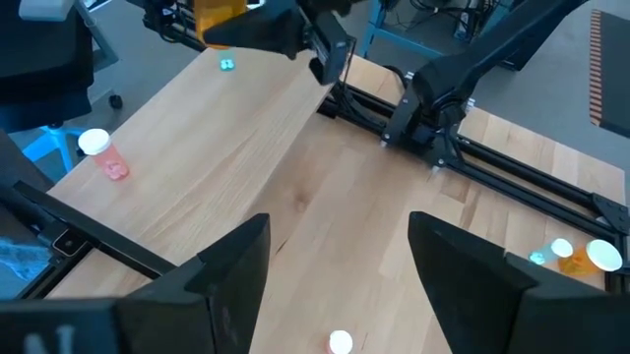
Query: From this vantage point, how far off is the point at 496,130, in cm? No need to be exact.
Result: 66 cm
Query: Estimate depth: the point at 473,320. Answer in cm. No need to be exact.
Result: 7 cm
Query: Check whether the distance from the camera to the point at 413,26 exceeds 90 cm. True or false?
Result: True
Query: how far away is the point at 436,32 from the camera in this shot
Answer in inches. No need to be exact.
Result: 76 in
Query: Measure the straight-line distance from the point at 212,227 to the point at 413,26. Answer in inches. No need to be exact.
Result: 78 in
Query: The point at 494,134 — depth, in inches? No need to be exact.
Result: 26 in
